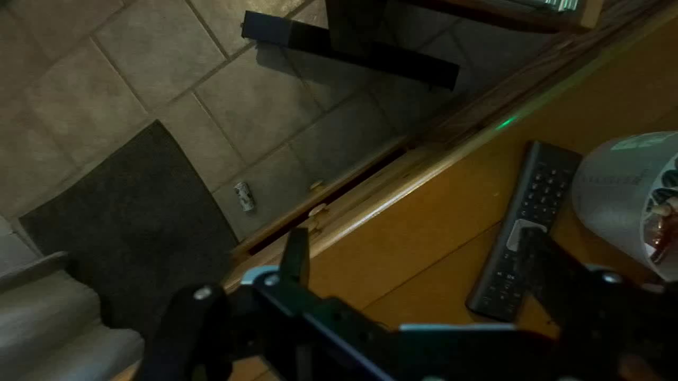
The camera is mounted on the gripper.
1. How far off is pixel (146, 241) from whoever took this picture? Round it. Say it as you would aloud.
one hundred twenty-nine centimetres
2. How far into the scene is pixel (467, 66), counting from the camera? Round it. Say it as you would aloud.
one hundred sixteen centimetres
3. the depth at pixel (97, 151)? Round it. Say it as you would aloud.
one hundred twenty-six centimetres
